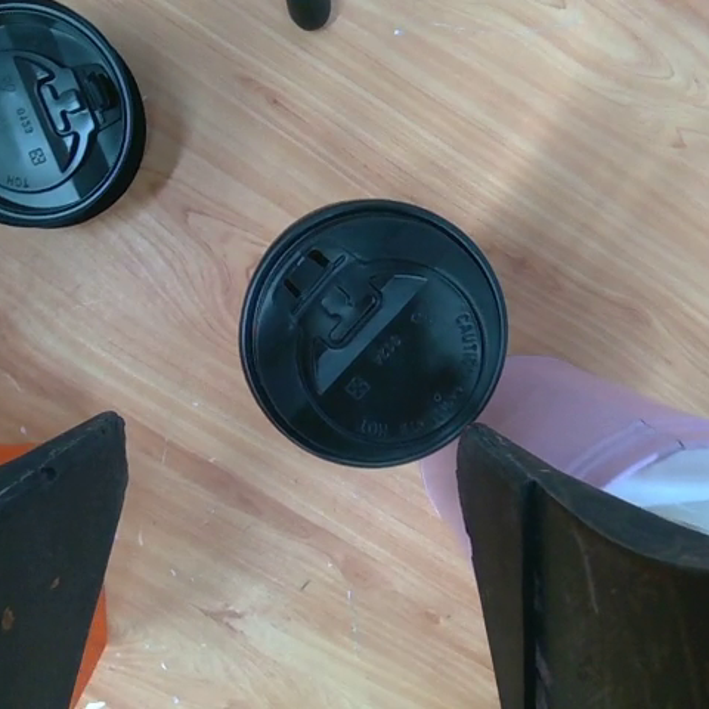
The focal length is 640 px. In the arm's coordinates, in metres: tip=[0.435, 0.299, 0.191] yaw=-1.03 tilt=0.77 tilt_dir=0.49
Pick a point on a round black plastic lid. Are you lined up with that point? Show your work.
Round black plastic lid: pixel (375, 325)
Spot straight below the gripper: (291, 389)
Offset right in the image: about 0.027 m
Offset up in the image: about 0.020 m
Image right, in the arm's axes = (cos(yaw), sin(yaw)) = (cos(-1.03), sin(-1.03)) = (0.515, -0.857)
Image up, in the arm's axes = (-sin(yaw), cos(yaw)) = (0.857, 0.515)
Move = offset right * image right + offset up * image up = 0.027 * (0.515, -0.857) + 0.020 * (0.857, 0.515) = (0.031, -0.013) m
New position = tip + move = (0.435, 0.299) + (0.031, -0.013) = (0.466, 0.286) m
Distance to move = sqrt(0.031^2 + (-0.013)^2) = 0.034 m
Lined up (within 0.02 m)? 0.034 >= 0.02, so no
